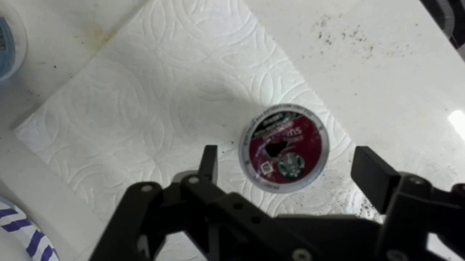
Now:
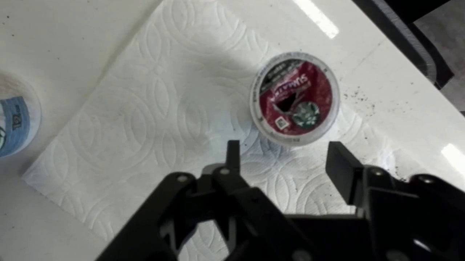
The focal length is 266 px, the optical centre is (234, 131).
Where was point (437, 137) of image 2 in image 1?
[434, 85]
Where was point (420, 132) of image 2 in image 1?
[416, 78]
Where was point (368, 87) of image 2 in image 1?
[368, 27]
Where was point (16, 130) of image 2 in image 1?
[1, 53]
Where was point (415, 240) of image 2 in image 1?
on the gripper
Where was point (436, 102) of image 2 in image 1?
[439, 47]
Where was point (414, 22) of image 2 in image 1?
out of view
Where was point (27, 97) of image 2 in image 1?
[10, 19]
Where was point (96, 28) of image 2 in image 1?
out of view
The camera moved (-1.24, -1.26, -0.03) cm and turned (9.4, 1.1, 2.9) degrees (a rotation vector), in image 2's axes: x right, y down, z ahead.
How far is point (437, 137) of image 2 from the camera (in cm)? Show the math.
Match in image 1: (434, 85)
Lens distortion: small
Corrected for the turn = (434, 85) rotated by (-9.4, -1.1, -2.9) degrees = (421, 120)
Shift in y = 120 − 137 = -17 px
Pixels from centre = 120 − 131 = -11 px
Depth = (focal length × move down − pixels from centre × move ahead) ÷ shift = (266 × (-1.26) − (-11) × (-0.03)) ÷ (-17) = (-335.16 − 0.33) ÷ (-17) = -335.49 ÷ (-17) = 19.7 cm
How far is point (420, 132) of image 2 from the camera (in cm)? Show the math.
Match in image 1: (416, 78)
Lens distortion: small
Corrected for the turn = (416, 78) rotated by (-9.4, -1.1, -2.9) degrees = (403, 114)
Shift in y = 114 − 132 = -18 px
Pixels from centre = 114 − 131 = -17 px
Depth = (focal length × move down − pixels from centre × move ahead) ÷ shift = (266 × (-1.26) − (-17) × (-0.03)) ÷ (-18) = (-335.16 − 0.51) ÷ (-18) = -335.67 ÷ (-18) = 18.6 cm
